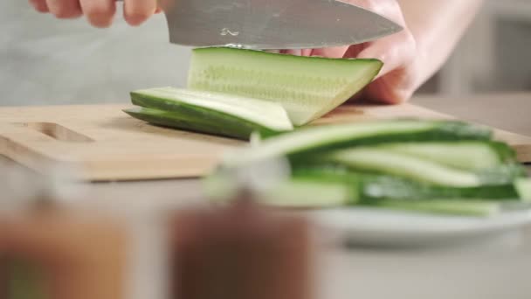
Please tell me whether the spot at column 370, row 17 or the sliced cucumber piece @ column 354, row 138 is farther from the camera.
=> The spot at column 370, row 17.
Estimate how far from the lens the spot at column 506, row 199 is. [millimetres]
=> 658 millimetres.
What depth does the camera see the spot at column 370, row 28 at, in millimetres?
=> 915 millimetres.
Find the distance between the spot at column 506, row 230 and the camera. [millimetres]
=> 652 millimetres.
